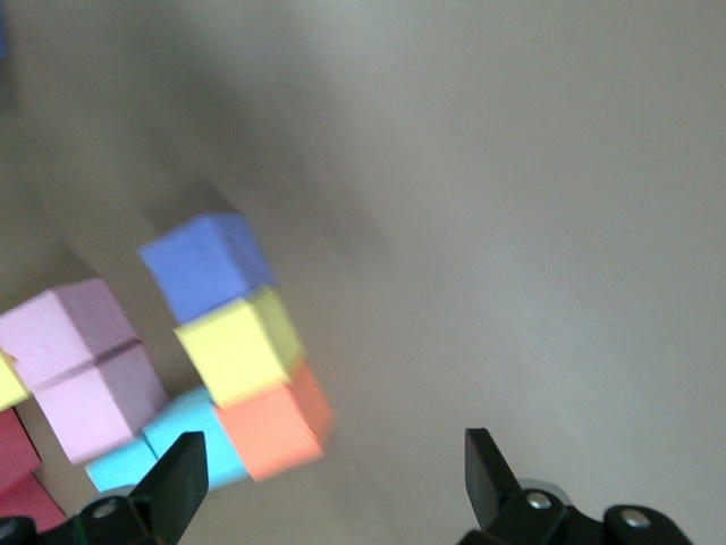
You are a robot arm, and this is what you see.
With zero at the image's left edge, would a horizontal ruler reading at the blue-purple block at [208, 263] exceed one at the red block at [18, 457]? Yes.
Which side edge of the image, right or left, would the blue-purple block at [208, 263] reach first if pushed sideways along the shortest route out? Left.
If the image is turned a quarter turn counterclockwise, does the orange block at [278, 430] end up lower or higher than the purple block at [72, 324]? Higher.
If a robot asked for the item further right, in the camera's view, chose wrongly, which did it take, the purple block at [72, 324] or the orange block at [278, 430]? The purple block.
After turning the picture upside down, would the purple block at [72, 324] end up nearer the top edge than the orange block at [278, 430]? No.
